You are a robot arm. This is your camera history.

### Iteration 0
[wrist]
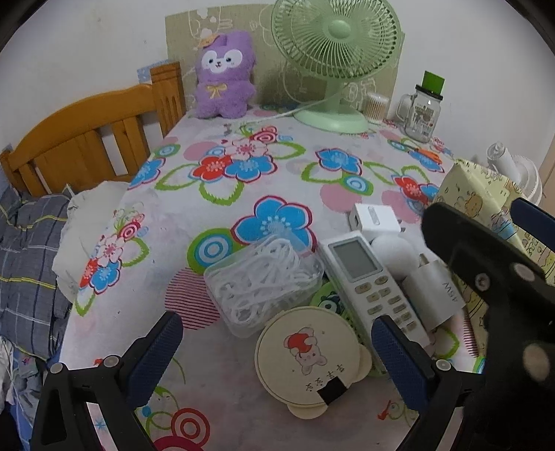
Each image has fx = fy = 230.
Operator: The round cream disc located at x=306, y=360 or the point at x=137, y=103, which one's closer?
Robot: round cream disc located at x=306, y=360
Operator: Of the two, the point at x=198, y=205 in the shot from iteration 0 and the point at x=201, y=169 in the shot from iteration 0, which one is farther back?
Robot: point at x=201, y=169 in the shot from iteration 0
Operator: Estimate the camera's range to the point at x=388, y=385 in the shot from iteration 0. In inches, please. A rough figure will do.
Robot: 5

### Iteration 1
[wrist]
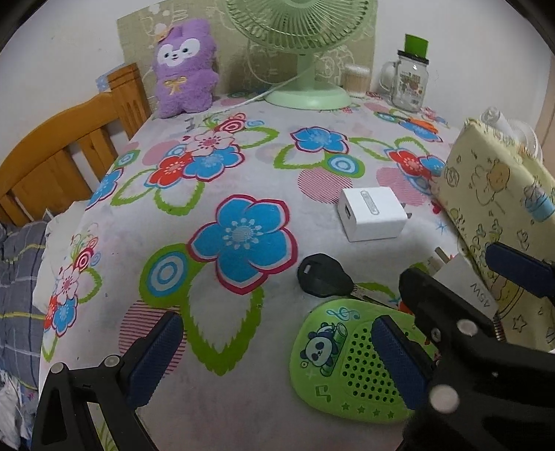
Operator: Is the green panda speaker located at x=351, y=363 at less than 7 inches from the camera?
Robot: Yep

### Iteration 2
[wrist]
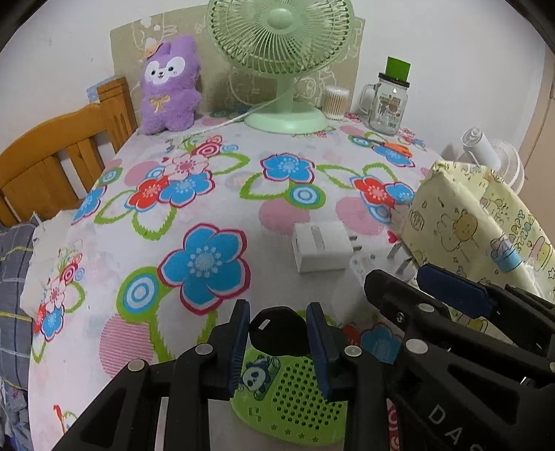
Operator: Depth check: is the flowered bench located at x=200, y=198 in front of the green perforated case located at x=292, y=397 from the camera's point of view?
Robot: Nope

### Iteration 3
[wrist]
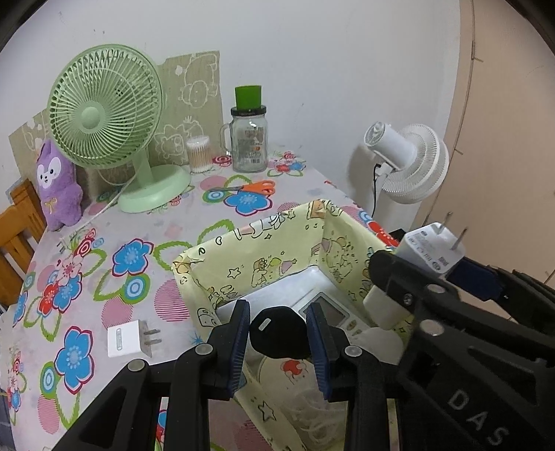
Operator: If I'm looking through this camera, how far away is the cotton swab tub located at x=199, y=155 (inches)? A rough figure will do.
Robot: 18
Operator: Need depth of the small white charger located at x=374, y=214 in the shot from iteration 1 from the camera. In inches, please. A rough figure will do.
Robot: 6
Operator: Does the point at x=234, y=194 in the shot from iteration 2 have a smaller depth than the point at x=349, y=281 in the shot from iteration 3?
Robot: Nope
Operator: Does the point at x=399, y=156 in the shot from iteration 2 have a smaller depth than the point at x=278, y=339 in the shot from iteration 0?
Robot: Nope
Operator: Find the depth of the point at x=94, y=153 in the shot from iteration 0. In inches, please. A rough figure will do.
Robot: 20
